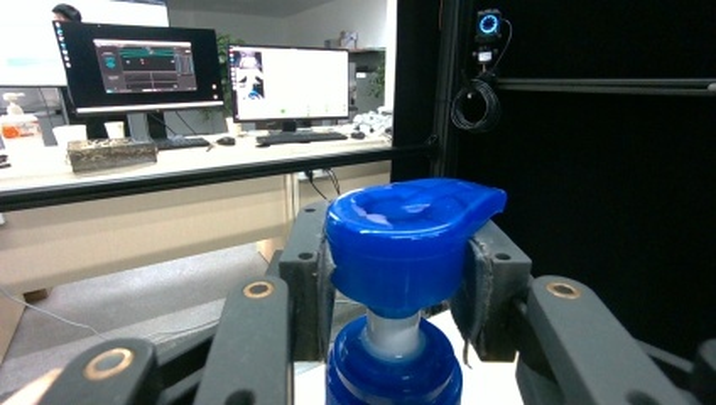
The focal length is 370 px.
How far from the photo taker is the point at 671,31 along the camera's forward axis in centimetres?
84.6

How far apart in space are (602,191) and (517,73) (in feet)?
1.450

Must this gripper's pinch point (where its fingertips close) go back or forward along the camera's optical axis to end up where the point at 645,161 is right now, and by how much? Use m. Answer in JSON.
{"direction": "forward", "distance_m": 0.818}

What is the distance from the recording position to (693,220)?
875mm

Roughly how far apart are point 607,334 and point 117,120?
197.1cm

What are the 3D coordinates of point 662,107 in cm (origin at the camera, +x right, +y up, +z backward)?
(74.0, 23.3, -88.3)

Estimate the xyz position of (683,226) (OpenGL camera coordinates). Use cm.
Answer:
(79.6, -5.9, -89.1)

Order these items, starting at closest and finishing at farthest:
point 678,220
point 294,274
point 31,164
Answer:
point 294,274 < point 678,220 < point 31,164

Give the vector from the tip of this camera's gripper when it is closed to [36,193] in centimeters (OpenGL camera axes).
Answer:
(-72.0, 2.9, -68.9)

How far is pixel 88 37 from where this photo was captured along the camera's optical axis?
1.408 metres

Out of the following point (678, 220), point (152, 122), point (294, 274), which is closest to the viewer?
point (294, 274)

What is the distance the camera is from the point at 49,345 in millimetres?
1460

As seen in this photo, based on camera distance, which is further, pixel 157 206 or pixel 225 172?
pixel 157 206

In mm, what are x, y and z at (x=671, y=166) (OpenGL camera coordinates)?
(767, 90, -891)

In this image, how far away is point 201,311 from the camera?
1699 millimetres

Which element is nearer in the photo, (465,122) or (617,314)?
(617,314)

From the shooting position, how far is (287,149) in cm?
153.9

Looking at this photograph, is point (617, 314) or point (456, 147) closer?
point (617, 314)

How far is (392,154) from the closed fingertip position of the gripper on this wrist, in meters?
1.209

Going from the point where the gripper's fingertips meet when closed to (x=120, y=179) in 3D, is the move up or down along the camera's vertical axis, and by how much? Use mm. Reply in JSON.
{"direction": "up", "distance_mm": 64}

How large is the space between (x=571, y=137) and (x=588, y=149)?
0.191 feet

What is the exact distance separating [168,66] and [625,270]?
182.4 cm

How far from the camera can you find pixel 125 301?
5.726 ft

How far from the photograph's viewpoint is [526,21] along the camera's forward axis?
43.45 inches

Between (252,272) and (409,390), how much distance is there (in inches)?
80.92

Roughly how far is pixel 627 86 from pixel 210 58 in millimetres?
1558

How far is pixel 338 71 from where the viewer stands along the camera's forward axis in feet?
5.935
